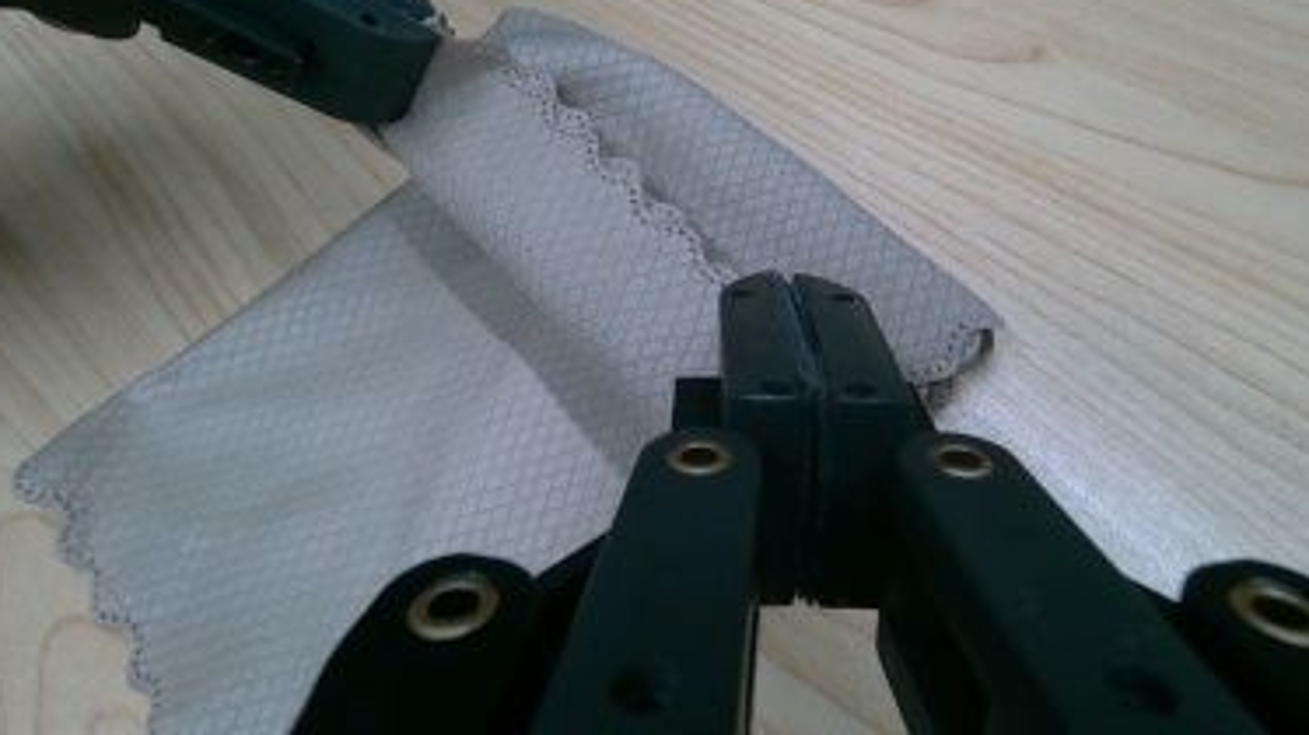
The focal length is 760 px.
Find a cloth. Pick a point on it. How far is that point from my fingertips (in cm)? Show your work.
Where the fingertips would meet: at (783, 359), depth ~ 11.2 cm
Cloth: at (407, 418), depth ~ 14.2 cm
Ahead = object depth - fingertip depth = 14.2 - 11.2 = 3.0 cm
Right of the fingertips ~ -6.8 cm
Down from the fingertips ~ 1.3 cm
Total distance = sqrt(ahead**2 + right**2 + down**2) = sqrt(3.0**2 + (-6.8)**2 + 1.3**2) = 7.5 cm
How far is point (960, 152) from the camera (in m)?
0.17
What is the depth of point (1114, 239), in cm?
15.0
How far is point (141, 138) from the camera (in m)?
0.20
